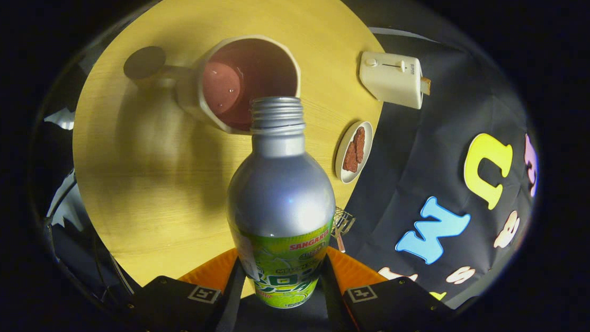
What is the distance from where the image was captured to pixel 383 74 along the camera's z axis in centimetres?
34.3

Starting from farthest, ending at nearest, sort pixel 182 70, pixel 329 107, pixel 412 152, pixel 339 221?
pixel 412 152 > pixel 339 221 > pixel 329 107 > pixel 182 70

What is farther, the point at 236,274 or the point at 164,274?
the point at 164,274

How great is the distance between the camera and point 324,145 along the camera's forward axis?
400 mm

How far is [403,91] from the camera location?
354mm

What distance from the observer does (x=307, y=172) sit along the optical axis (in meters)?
0.085

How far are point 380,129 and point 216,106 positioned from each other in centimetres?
71.9

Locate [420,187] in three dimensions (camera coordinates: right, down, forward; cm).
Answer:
(54.3, 9.1, 59.7)

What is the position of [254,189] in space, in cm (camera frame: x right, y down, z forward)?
(-1.8, 1.2, 7.7)

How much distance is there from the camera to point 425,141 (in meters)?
0.585

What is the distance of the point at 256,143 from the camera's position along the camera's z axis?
0.273 feet

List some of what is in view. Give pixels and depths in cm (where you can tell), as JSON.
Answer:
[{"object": "dark round coaster", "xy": [144, 61]}, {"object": "pale cup", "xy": [238, 80], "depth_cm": 18.2}, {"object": "silver bottle", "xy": [282, 194], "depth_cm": 7.5}]

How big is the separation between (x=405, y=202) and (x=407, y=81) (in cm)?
56.7

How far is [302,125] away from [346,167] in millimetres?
404

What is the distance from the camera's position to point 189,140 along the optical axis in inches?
7.25

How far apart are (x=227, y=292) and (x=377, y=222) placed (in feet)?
2.604

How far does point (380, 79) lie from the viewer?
36.0 cm

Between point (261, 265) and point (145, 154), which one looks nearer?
point (261, 265)
